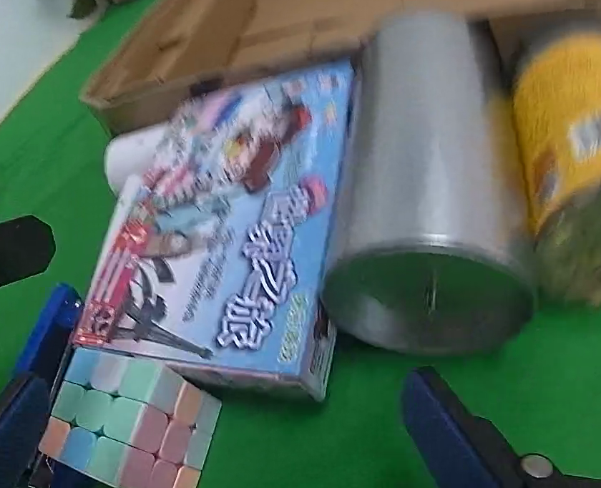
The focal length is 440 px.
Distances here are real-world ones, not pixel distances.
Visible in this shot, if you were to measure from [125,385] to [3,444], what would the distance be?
11.3cm

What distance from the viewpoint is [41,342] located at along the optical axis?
230 mm

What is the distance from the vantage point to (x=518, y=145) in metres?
0.18

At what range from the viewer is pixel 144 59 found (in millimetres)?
407

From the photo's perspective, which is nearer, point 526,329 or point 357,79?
point 526,329

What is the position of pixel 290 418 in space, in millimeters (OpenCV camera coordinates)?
(-3, 81, 197)

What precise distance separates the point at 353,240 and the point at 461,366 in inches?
3.26

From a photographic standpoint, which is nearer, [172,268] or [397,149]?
[397,149]

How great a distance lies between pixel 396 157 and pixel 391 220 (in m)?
0.03

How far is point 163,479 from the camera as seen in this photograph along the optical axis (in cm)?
17.3

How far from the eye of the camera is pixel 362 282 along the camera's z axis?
0.16 m

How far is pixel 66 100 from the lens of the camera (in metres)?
0.59

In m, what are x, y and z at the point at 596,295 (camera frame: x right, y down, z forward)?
(0.133, 0.022, 0.164)

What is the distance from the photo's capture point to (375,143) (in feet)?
0.59

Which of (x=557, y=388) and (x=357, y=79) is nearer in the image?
(x=557, y=388)

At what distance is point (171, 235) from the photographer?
229 millimetres

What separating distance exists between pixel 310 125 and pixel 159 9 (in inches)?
12.49

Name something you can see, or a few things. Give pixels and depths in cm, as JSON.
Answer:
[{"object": "colourful game box", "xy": [237, 215], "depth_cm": 21.8}, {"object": "yellow-labelled jar", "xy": [595, 164], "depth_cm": 13.2}, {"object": "blue stapler", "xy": [51, 343], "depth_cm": 23.4}, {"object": "pastel cube", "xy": [130, 429], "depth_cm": 16.5}, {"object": "silver can", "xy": [431, 186], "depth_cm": 14.8}]
